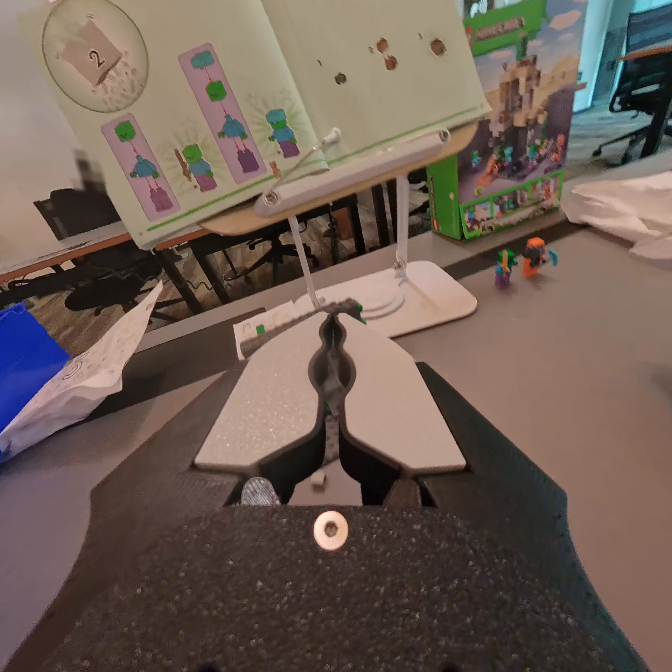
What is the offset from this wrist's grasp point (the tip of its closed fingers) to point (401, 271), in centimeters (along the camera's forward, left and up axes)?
(27.2, -9.9, 8.6)

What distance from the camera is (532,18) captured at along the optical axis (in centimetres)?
35.3

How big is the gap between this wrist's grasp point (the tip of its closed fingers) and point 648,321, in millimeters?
307

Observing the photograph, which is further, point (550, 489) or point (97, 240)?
point (97, 240)

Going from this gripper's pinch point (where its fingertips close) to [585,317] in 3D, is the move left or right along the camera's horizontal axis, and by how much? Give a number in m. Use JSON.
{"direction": "right", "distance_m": 0.249}

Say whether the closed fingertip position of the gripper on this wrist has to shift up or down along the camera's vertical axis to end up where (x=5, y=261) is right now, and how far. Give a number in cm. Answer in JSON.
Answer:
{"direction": "up", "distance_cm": 41.1}

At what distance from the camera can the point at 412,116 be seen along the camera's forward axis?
284 mm

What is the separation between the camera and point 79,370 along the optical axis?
0.35 m

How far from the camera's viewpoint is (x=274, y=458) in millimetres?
65

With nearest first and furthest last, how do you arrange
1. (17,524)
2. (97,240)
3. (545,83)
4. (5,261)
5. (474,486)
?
(474,486) < (17,524) < (545,83) < (97,240) < (5,261)

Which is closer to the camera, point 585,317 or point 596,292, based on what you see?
point 585,317

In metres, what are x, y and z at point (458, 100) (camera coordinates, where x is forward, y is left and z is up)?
(0.296, -0.128, 0.246)

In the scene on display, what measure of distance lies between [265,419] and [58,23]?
1.144 ft

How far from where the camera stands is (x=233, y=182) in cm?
24.2

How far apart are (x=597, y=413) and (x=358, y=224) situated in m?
1.91

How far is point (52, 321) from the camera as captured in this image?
3.04m

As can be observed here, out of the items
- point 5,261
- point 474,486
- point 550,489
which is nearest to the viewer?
point 474,486

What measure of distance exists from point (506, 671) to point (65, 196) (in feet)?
9.78

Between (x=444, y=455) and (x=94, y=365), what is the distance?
426 millimetres

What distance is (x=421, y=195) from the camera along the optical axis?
3.11m

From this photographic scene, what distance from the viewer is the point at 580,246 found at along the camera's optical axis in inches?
14.94

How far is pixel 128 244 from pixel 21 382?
4.489ft

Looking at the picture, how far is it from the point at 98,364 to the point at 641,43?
4.18 meters

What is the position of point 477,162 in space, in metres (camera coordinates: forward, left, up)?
(0.420, -0.212, 0.259)

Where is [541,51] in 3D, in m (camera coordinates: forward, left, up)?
(0.372, -0.271, 0.375)

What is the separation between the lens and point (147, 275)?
1.73 meters

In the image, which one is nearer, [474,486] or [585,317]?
[474,486]
